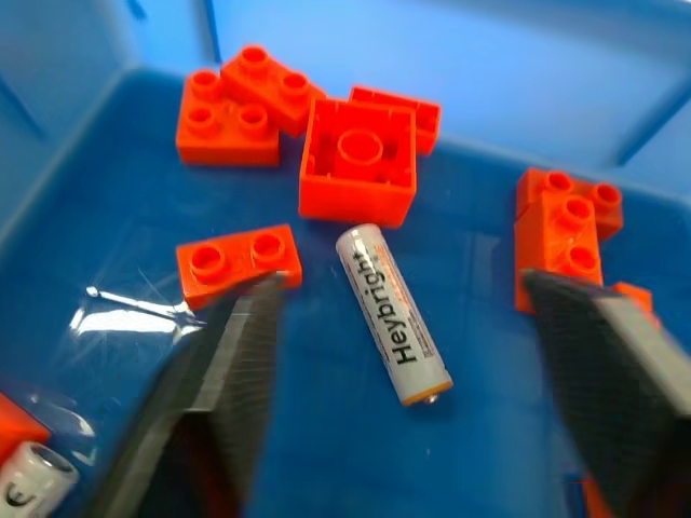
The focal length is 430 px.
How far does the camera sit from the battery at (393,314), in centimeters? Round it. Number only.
12
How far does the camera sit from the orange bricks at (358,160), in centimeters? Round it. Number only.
14
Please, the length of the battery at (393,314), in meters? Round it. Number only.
0.05
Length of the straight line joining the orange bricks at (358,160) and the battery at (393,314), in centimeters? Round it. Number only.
5
